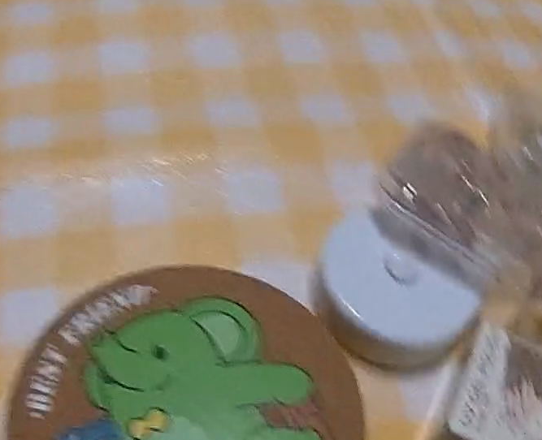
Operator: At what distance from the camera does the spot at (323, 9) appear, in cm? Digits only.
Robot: 28.7
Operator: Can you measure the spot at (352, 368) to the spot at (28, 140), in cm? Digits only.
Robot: 14.3
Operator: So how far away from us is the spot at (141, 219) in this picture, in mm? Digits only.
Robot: 200
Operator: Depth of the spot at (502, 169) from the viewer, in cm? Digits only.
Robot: 23.0
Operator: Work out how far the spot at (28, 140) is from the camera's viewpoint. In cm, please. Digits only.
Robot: 21.5
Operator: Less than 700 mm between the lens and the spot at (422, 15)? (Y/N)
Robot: Y
